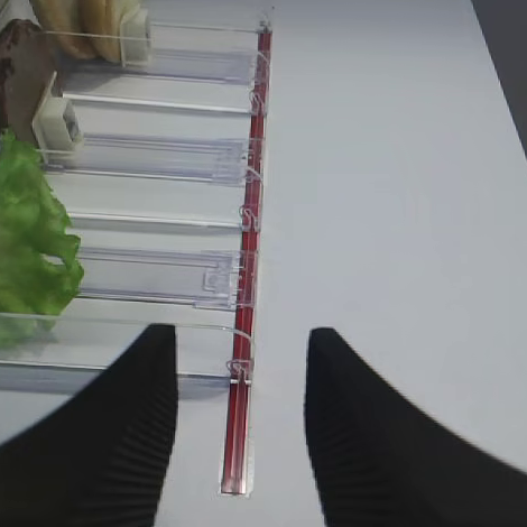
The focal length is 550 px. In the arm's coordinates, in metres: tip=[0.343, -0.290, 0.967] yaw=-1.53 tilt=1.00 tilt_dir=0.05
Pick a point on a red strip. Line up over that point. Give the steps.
Red strip: at (234, 481)
Going straight down, the gripper lands at: (250, 501)
Error right in the picture ≈ -0.008 m
Error up in the picture ≈ 0.008 m
Picture right, in the arm's axes = (cos(yaw), sin(yaw)) = (cos(-1.53), sin(-1.53)) = (0.041, -0.999)
Picture up, in the arm's axes = (-sin(yaw), cos(yaw)) = (0.999, 0.041)
Move = error right × picture right + error up × picture up = -0.008 × (0.041, -0.999) + 0.008 × (0.999, 0.041) = (0.008, 0.008) m
New position = tip + move = (0.343, -0.290) + (0.008, 0.008) = (0.351, -0.282) m
Distance to move = √(0.008² + 0.008²) = 0.011 m
Already lined up (within 0.02 m)? 0.011 < 0.02, so yes
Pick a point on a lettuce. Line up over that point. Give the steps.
Lettuce: at (17, 266)
Going straight down, the gripper lands at: (250, 501)
Error right in the picture ≈ -0.117 m
Error up in the picture ≈ 0.100 m
Picture right, in the arm's axes = (cos(yaw), sin(yaw)) = (cos(-1.53), sin(-1.53)) = (0.041, -0.999)
Picture up, in the arm's axes = (-sin(yaw), cos(yaw)) = (0.999, 0.041)
Move = error right × picture right + error up × picture up = -0.117 × (0.041, -0.999) + 0.100 × (0.999, 0.041) = (0.095, 0.121) m
New position = tip + move = (0.343, -0.290) + (0.095, 0.121) = (0.438, -0.169) m
Distance to move = √(0.095² + 0.121²) = 0.154 m
Already lined up (within 0.02 m)? 0.154 ≥ 0.02, so no
